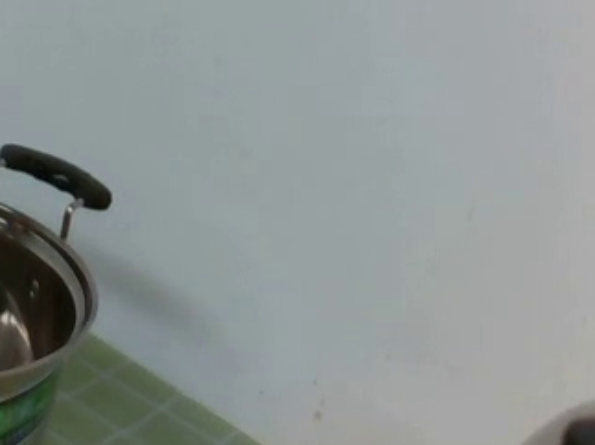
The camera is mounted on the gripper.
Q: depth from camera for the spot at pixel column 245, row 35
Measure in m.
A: Approx. 0.680 m
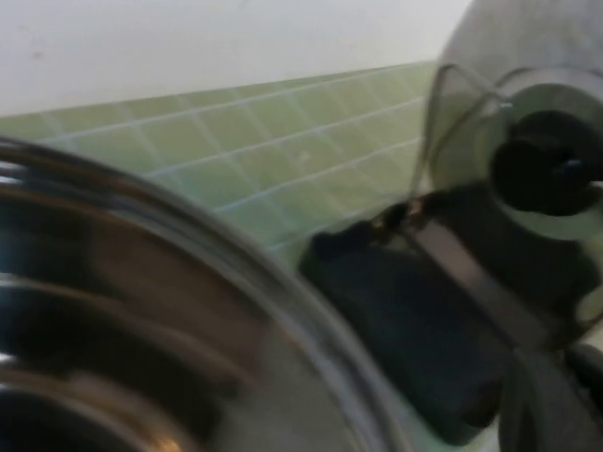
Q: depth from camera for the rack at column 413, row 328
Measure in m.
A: Approx. 0.403 m
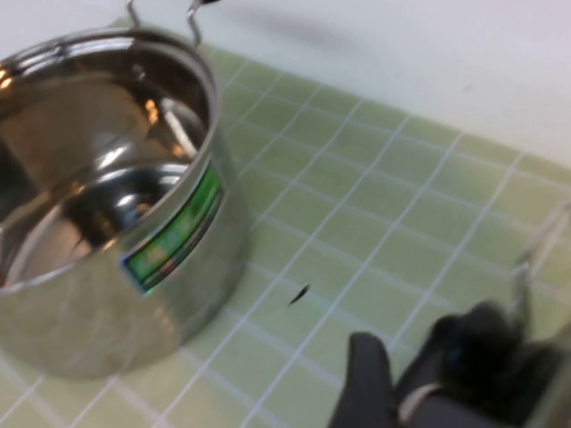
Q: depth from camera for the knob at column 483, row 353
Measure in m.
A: Approx. 0.328 m
